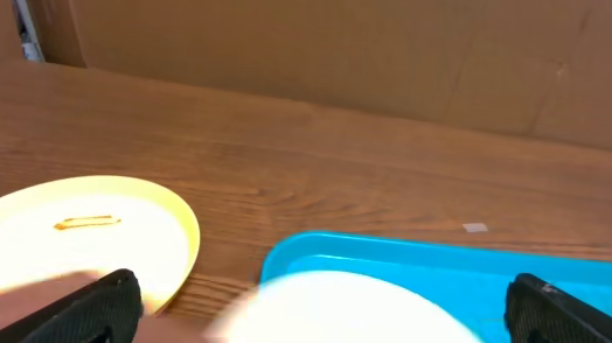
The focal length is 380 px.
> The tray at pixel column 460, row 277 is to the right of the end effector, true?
Yes
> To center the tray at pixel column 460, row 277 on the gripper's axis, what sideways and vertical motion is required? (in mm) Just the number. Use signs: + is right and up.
(119, -167)
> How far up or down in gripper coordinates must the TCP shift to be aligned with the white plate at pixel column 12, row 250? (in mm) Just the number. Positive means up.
-122
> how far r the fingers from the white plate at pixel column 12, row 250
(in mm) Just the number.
315
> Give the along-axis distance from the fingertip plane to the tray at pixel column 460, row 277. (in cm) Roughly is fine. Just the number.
18
